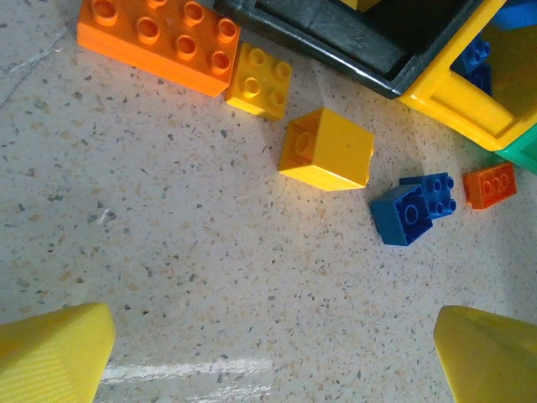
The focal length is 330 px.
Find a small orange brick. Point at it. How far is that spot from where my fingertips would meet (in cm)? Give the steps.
Where the fingertips would meet: at (272, 321), depth ≈ 9.3 cm
Small orange brick: at (491, 185), depth ≈ 28.4 cm
Forward = object depth - fingertip depth = 28.4 - 9.3 = 19.1 cm
Right of the fingertips ≈ 19.5 cm
Down from the fingertips ≈ -4.8 cm
Total distance = √(forward² + right² + down²) = √(19.1² + 19.5² + (-4.8)²) = 27.7 cm
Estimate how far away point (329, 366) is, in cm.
20.1
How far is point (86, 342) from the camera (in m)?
0.081
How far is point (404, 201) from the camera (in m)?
0.216
